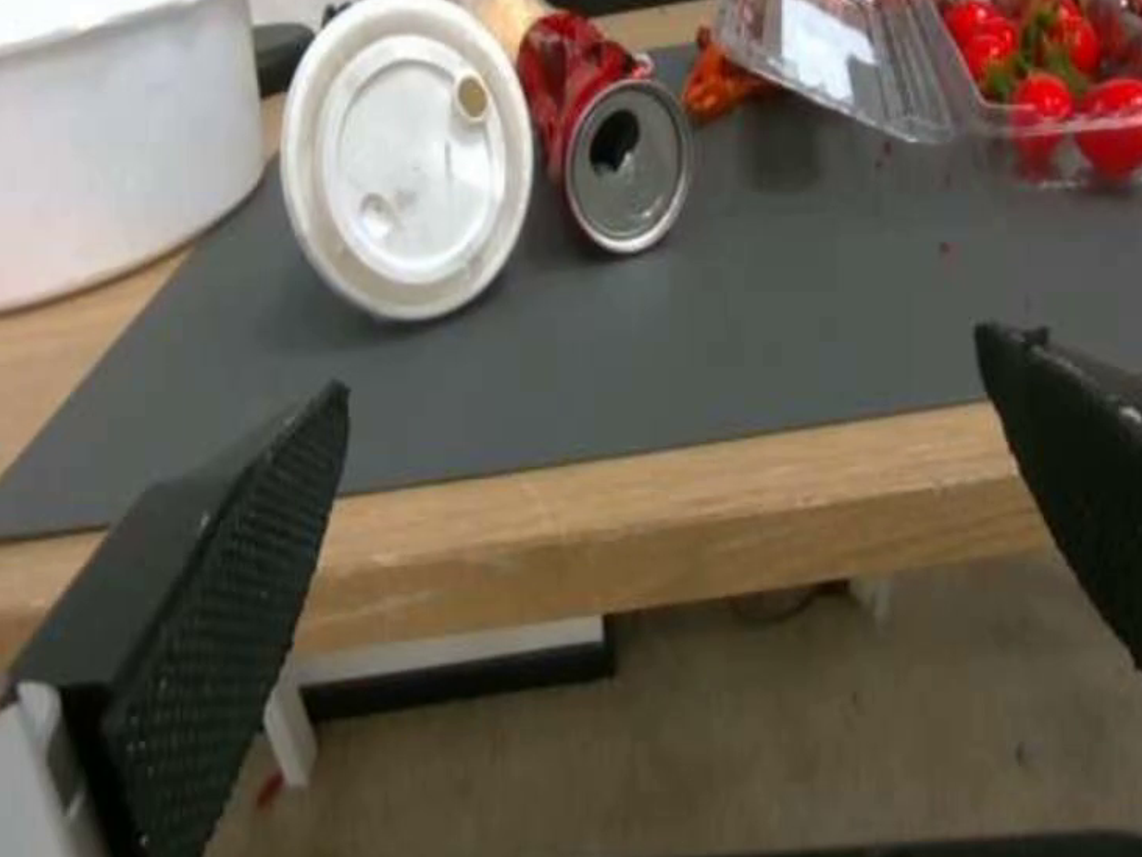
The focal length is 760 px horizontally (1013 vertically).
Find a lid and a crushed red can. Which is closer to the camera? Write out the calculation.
Lid: pixel (404, 122), depth ≈ 26.3 cm
Crushed red can: pixel (612, 127), depth ≈ 29.9 cm
Comparison: 26.3 < 29.9
Closer: lid
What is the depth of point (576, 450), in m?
0.22
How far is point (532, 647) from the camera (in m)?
1.14
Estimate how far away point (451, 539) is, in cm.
19.7
